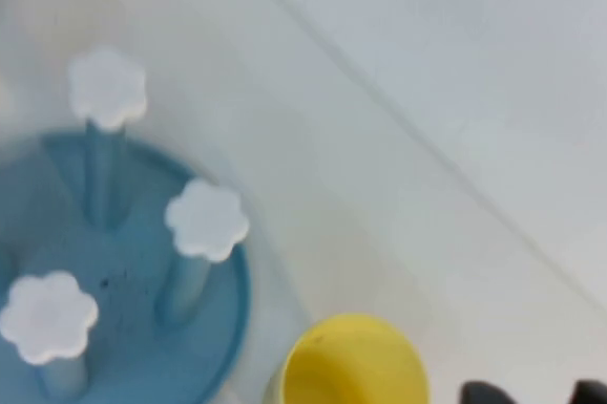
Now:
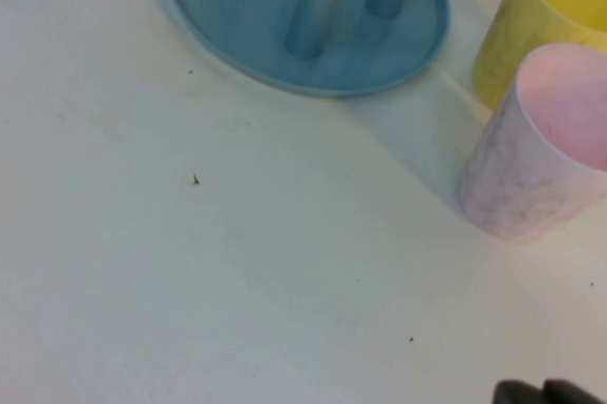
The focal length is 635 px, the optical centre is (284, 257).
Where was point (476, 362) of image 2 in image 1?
out of view
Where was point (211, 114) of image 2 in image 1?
out of view
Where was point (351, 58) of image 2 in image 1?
[123, 392]
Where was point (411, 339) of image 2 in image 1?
out of view
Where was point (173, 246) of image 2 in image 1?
out of view
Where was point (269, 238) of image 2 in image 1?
out of view
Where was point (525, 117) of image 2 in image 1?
out of view
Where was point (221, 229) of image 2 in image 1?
out of view
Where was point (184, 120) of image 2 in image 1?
out of view
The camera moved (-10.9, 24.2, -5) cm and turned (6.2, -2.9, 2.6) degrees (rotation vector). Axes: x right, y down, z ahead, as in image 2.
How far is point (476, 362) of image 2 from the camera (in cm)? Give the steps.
Match in image 1: out of view, so can't triangulate
Depth ≈ 32.8 cm
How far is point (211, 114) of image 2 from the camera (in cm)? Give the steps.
Match in image 1: out of view, so can't triangulate
Depth ≈ 36.1 cm
